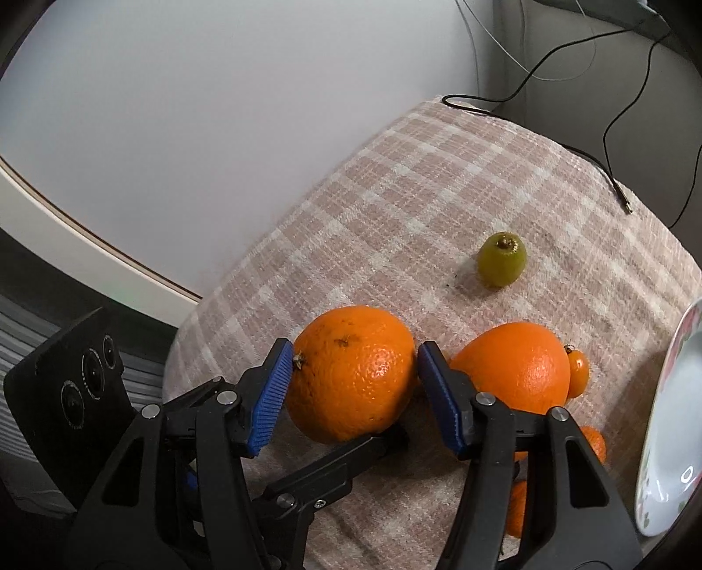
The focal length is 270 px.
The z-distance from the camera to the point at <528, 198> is 17cm.
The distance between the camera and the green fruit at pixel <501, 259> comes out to 14cm.
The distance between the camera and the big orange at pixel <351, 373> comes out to 11cm.
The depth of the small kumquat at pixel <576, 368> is 11cm.
